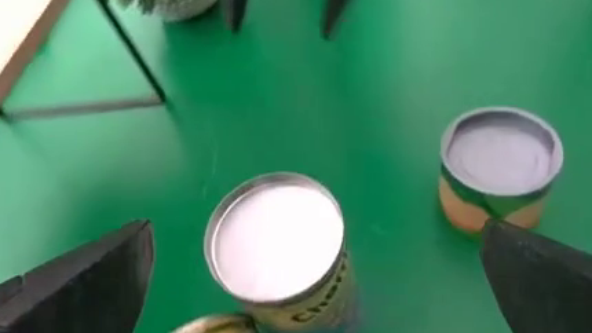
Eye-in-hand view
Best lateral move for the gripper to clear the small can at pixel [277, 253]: right.
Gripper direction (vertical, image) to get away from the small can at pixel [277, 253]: up.
